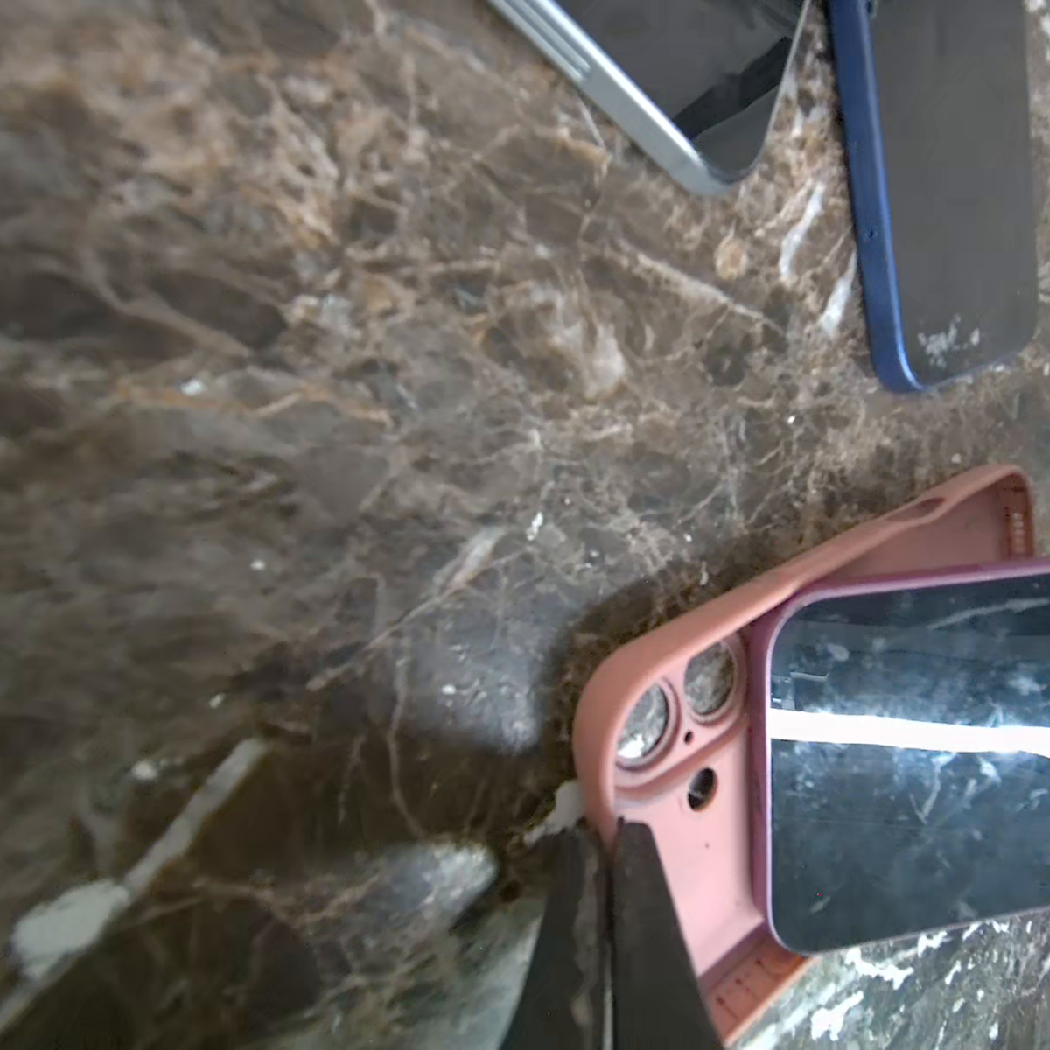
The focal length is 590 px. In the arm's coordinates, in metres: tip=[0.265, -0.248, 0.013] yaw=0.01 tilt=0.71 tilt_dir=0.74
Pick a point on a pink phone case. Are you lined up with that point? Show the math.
Pink phone case: pixel (691, 836)
Spot straight below the gripper: (579, 847)
Error right in the picture ≈ 0.022 m
Error up in the picture ≈ -0.003 m
Picture right, in the arm's axes = (cos(yaw), sin(yaw)) = (cos(0.01), sin(0.01)) = (1.000, 0.010)
Picture up, in the arm's axes = (-sin(yaw), cos(yaw)) = (-0.010, 1.000)
Move = error right · picture right + error up · picture up = 0.022 · (1.000, 0.010) + (-0.003) · (-0.010, 1.000) = (0.022, -0.003) m
Goal = tip + move = (0.265, -0.248) + (0.022, -0.003) = (0.287, -0.251) m
Distance to move = √(0.022² + (-0.003)²) = 0.022 m
Lined up (within 0.02 m)? 0.022 ≥ 0.02, so no
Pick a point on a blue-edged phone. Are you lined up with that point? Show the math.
Blue-edged phone: pixel (930, 59)
Spot straight below the gripper: (579, 847)
Error right in the picture ≈ 0.082 m
Error up in the picture ≈ 0.147 m
Picture right, in the arm's axes = (cos(yaw), sin(yaw)) = (cos(0.01), sin(0.01)) = (1.000, 0.010)
Picture up, in the arm's axes = (-sin(yaw), cos(yaw)) = (-0.010, 1.000)
Move = error right · picture right + error up · picture up = 0.082 · (1.000, 0.010) + 0.147 · (-0.010, 1.000) = (0.081, 0.148) m
Goal = tip + move = (0.265, -0.248) + (0.081, 0.148) = (0.346, -0.100) m
Distance to move = √(0.081² + 0.148²) = 0.169 m
Lined up (within 0.02 m)? 0.169 ≥ 0.02, so no
